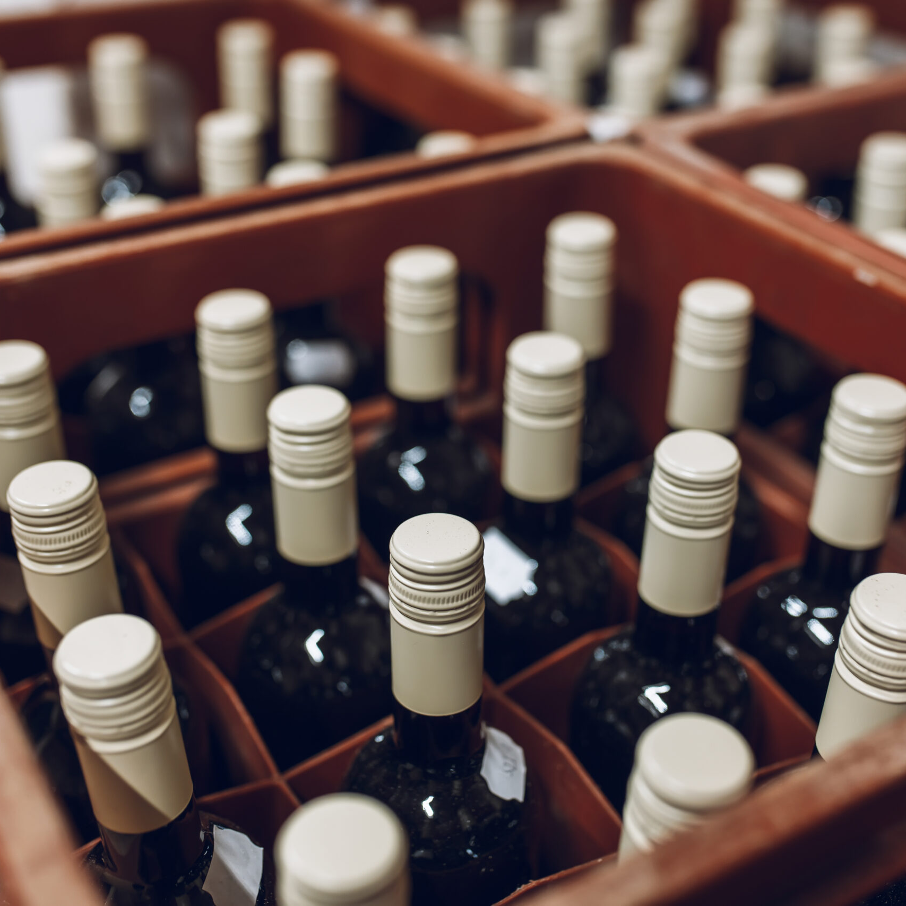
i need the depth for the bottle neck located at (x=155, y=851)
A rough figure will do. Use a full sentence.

From where the picture was taken, the bottle neck located at (x=155, y=851) is about 487 mm away.

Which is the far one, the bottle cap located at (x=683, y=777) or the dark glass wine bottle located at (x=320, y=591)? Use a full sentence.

Of the bottle cap located at (x=683, y=777) and the dark glass wine bottle located at (x=320, y=591), the one with the larger depth is the dark glass wine bottle.

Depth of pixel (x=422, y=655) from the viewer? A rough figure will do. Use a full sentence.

Relative to the camera, pixel (x=422, y=655) sits at a depth of 464 mm.

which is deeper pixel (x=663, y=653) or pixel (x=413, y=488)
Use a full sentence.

Seen from the camera, of pixel (x=663, y=653) and pixel (x=413, y=488) the further one is pixel (x=413, y=488).

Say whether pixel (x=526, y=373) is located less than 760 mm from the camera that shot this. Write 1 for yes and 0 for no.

1

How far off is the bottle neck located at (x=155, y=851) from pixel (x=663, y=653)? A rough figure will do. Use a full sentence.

The Euclidean distance from pixel (x=663, y=653) to the bottle neck located at (x=155, y=851) measures 179 mm.

